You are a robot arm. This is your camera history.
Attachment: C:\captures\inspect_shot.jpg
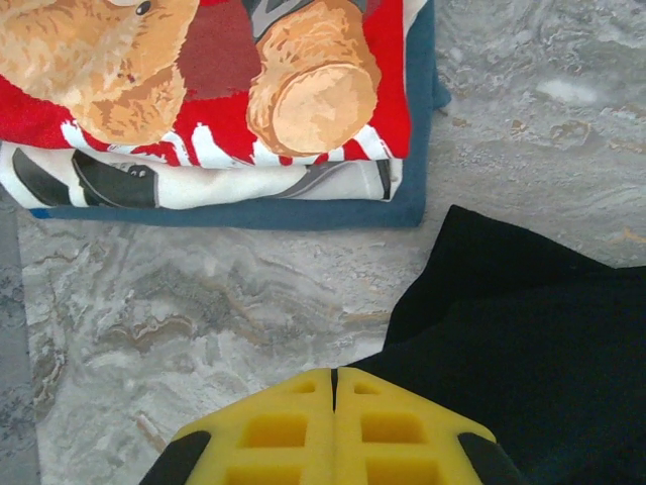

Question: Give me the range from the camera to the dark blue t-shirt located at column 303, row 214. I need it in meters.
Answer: 0.231 metres

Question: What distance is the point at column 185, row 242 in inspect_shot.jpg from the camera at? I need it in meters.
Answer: 0.297 metres

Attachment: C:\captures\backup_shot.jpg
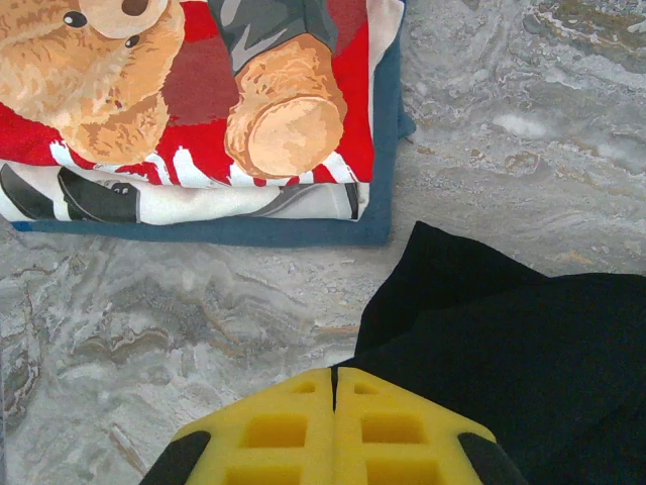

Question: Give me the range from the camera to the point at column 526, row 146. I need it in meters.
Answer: 0.261 metres

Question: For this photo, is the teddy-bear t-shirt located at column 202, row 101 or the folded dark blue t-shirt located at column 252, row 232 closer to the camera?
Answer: The teddy-bear t-shirt

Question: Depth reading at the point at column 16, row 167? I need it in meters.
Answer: 0.213 metres

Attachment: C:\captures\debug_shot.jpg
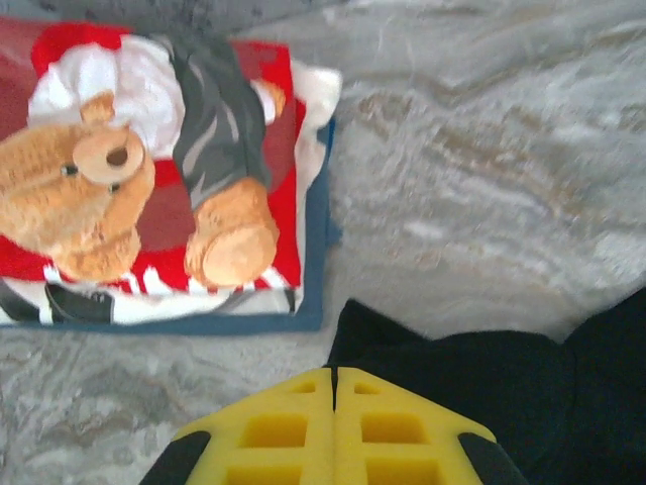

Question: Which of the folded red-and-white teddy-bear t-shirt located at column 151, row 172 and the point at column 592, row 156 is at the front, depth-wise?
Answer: The folded red-and-white teddy-bear t-shirt located at column 151, row 172

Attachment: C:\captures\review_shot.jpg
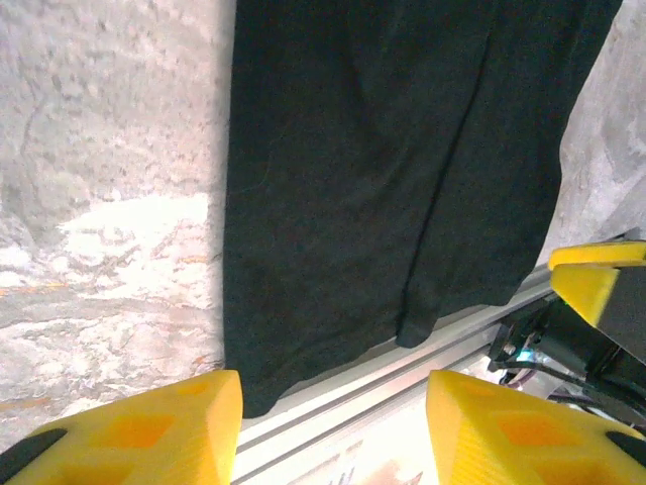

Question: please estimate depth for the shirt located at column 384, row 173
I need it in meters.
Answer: 0.177 metres

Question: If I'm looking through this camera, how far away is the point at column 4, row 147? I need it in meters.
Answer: 0.098 metres

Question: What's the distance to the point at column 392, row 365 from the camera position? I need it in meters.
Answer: 0.282 metres

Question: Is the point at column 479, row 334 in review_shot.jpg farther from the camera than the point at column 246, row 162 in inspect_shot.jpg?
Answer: Yep

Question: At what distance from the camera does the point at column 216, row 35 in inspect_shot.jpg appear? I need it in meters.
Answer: 0.171 metres

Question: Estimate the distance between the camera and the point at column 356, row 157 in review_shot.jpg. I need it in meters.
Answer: 0.162 metres

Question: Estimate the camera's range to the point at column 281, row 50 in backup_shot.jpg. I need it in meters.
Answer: 0.194 metres

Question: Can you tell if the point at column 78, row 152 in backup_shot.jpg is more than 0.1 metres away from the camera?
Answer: Yep

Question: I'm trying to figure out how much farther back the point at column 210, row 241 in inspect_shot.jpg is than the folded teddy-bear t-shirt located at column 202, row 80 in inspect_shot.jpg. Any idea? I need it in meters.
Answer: 0.121 metres

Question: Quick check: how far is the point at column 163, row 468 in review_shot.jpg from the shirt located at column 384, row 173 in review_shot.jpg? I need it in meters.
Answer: 0.146 metres

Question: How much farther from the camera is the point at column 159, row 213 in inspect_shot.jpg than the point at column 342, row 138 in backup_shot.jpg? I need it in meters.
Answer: 0.040 metres

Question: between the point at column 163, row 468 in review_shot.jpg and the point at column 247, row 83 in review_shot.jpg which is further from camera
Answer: The point at column 247, row 83 in review_shot.jpg

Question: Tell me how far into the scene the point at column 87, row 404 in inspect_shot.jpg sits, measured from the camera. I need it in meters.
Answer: 0.313 metres

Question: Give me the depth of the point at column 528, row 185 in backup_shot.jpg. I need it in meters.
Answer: 0.258 metres

